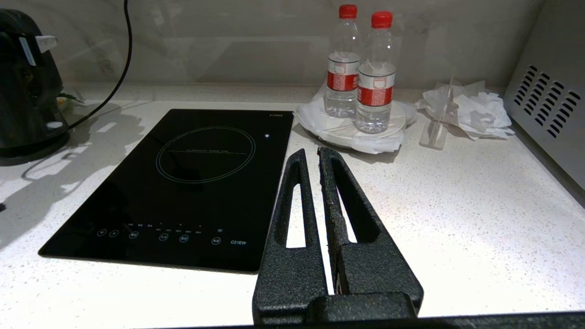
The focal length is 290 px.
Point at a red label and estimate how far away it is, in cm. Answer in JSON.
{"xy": [372, 97], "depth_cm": 50.0}
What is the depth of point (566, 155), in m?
0.471
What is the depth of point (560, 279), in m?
0.340
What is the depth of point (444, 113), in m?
0.561
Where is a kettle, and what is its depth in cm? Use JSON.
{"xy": [33, 124], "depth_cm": 51.2}
